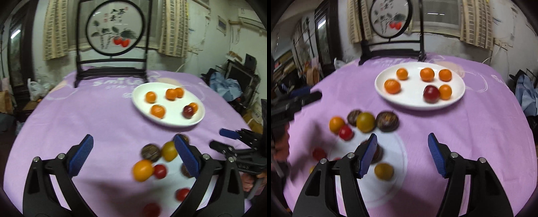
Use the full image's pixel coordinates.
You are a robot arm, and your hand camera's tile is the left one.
The round painted screen located at [115, 28] — depth? No need to be exact.
Approximately 35 cm
Is it more than 10 cm from the camera to the point at [57, 127]?
Yes
Depth of the point at [94, 165] from the viewer? No need to be exact.
Approximately 16 cm
Looking at this photo, what's the depth of the point at [193, 89]? No need to be exact.
Approximately 44 cm
Estimate the distance from the camera to the point at [96, 170]. No need to be exact.
Approximately 15 cm
